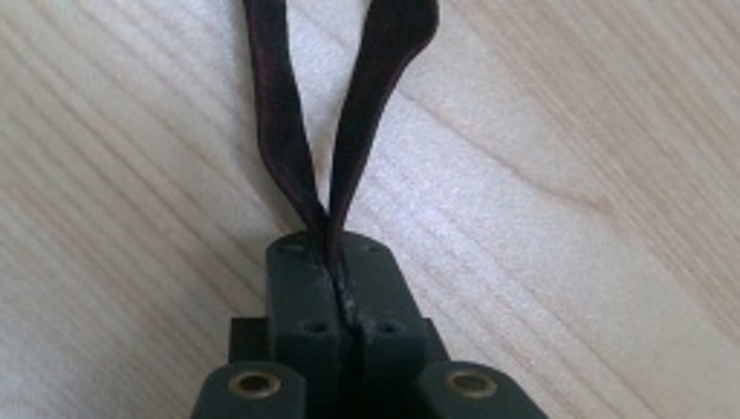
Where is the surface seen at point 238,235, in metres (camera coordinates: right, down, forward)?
(-0.023, 0.004, 0.105)

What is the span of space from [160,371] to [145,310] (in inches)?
0.44

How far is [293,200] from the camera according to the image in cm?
8.8

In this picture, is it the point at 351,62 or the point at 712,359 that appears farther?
the point at 712,359

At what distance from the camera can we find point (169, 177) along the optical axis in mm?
101

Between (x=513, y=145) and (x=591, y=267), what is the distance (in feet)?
0.090

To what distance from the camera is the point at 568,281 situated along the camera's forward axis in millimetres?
121

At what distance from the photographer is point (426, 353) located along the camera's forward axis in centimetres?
7.8

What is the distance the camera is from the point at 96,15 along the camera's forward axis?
0.315 feet

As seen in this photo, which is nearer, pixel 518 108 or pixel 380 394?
pixel 380 394

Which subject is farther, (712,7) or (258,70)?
(712,7)

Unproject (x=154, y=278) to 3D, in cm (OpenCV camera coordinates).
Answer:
(-3.6, 1.2, 10.2)

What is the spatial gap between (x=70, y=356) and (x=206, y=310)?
2.5 cm

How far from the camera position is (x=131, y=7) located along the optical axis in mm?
97

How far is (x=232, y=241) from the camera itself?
10.5 centimetres

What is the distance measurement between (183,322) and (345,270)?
0.118 feet

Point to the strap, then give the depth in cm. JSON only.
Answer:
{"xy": [374, 93], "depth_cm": 10.7}

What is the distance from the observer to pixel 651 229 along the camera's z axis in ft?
0.408
